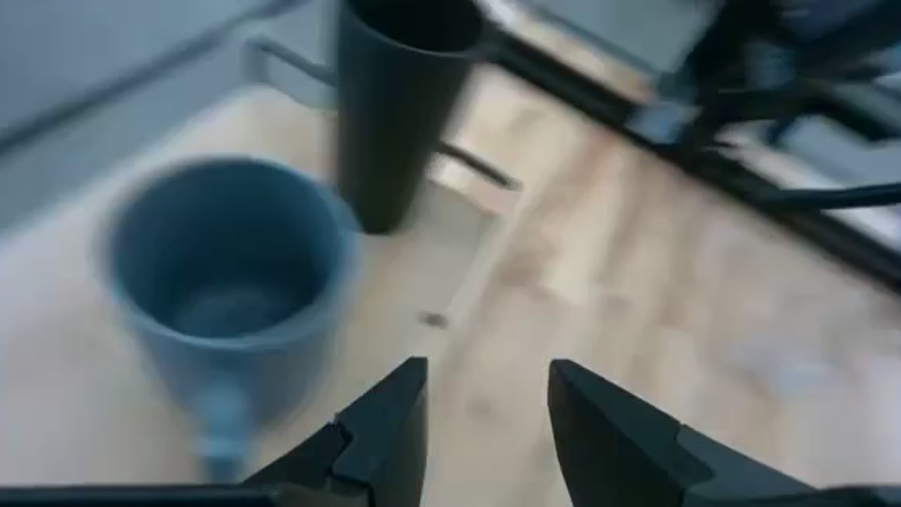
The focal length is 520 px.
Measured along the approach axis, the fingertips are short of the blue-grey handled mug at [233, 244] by 11.7 centimetres.
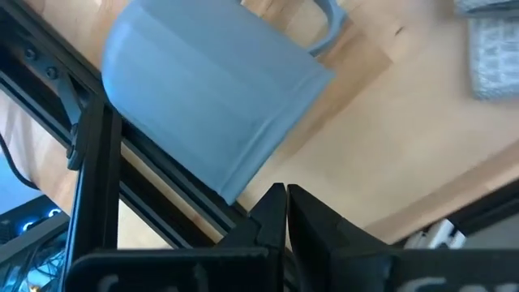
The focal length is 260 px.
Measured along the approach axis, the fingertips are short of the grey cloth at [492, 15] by 3.0 centimetres.
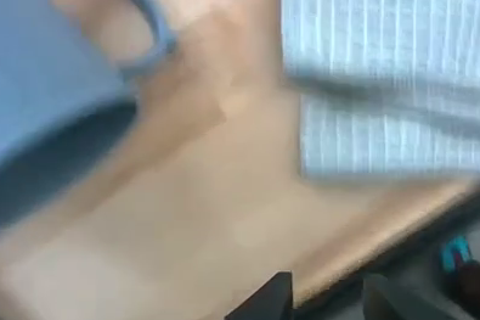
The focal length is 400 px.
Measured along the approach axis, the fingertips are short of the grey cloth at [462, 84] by 9.2 centimetres.
